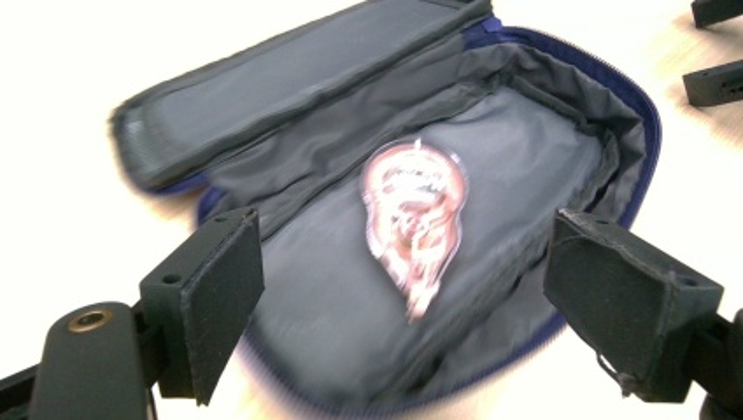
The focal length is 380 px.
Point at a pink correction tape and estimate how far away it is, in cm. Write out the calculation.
Position in the image: (414, 179)
Opposite edges: (366, 235), (459, 226)
Apparent size = √((459 - 366)² + (235 - 226)²) = 93 px
Physical size ≈ 4.5 cm
Distance = focal length · physical size / apparent size = 380 · 4.5 / 93 = 18.4 cm
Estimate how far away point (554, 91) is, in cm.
21.7
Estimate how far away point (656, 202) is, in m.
0.208
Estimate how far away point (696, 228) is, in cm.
19.9
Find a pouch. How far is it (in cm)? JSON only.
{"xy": [263, 126], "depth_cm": 17.5}
